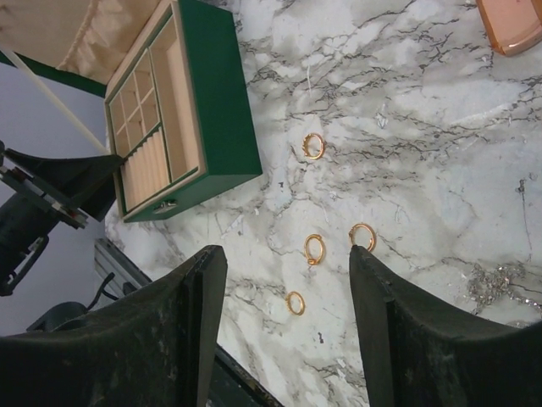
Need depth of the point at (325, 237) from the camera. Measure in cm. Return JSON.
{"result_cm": 29.6}
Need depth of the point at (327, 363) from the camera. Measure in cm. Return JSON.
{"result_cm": 30.3}
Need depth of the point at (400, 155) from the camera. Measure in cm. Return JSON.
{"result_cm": 23.9}
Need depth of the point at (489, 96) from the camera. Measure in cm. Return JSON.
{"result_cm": 19.4}
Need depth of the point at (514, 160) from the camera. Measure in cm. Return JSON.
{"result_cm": 18.6}
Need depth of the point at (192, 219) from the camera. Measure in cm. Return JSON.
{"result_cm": 46.9}
